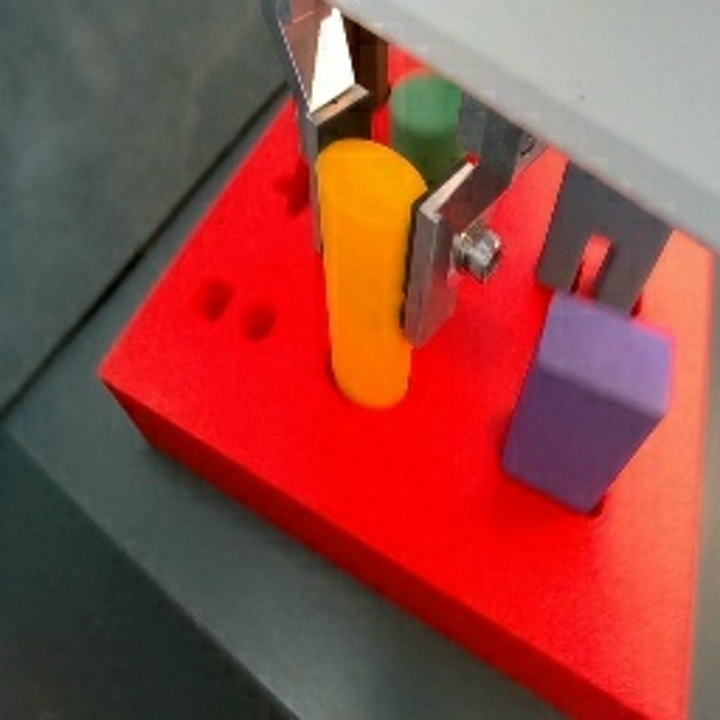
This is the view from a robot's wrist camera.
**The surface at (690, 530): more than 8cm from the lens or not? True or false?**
true

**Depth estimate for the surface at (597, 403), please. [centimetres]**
It's 11.5cm away.

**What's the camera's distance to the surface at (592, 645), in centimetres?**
13.3cm, roughly.

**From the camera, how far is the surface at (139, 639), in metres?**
Its depth is about 0.155m.

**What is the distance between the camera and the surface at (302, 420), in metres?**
Roughly 0.175m.

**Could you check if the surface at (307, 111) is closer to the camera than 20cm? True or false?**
true

